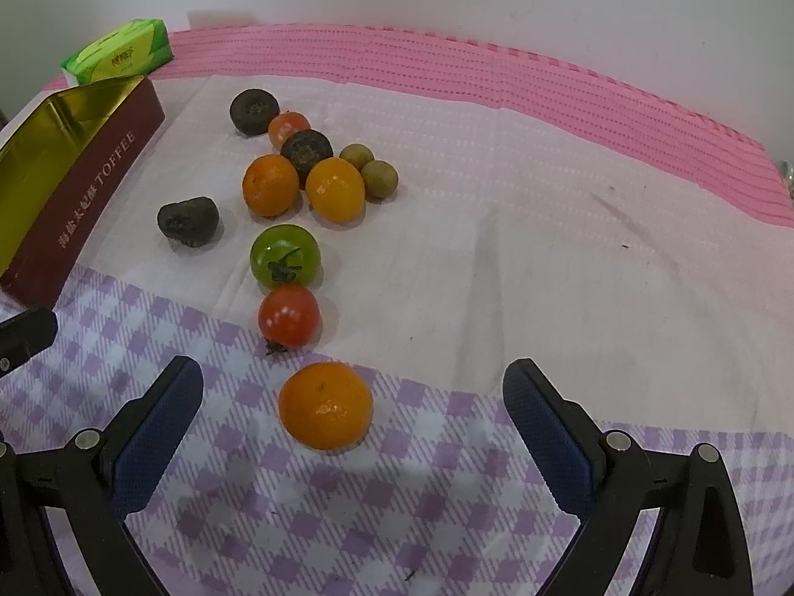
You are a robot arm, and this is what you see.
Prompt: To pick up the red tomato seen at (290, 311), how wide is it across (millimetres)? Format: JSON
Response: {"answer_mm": 30}

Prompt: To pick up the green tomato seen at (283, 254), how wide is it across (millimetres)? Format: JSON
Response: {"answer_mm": 36}

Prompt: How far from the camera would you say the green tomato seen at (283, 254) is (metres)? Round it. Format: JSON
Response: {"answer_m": 0.19}

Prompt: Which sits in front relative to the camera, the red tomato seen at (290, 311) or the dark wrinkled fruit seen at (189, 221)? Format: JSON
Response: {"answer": "red tomato"}

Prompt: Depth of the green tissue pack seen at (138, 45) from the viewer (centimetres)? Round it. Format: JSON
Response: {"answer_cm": 36}

